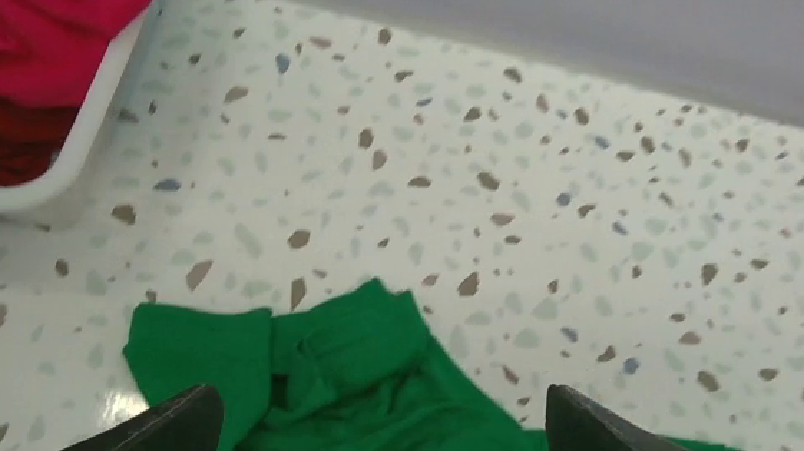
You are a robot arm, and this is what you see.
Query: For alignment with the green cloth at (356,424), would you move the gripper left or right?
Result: left
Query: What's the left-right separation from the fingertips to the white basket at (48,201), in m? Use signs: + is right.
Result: -0.192
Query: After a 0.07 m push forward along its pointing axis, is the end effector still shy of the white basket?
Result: yes
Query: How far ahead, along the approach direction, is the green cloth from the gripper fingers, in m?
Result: 0.111
